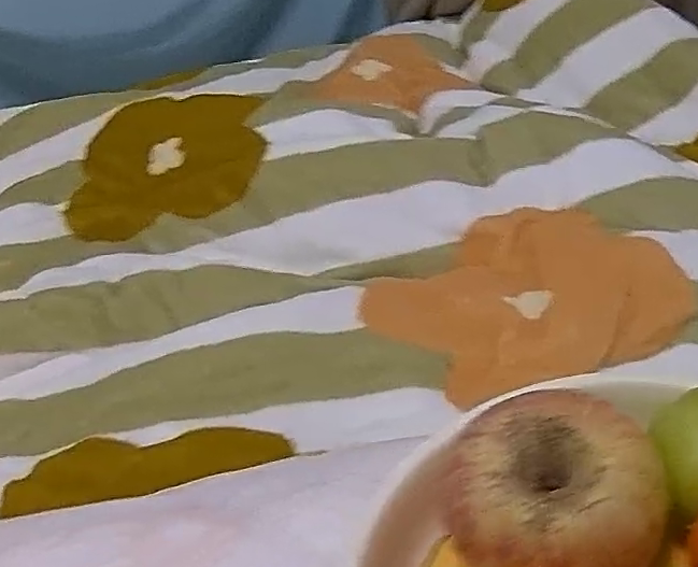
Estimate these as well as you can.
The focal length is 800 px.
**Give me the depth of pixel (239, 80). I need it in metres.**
1.133

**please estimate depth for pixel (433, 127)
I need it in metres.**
0.919

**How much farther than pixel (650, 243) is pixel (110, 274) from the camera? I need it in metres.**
0.109

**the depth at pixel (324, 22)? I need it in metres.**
1.435

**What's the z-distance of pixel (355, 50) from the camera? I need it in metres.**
1.149

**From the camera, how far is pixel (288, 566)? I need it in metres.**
0.293

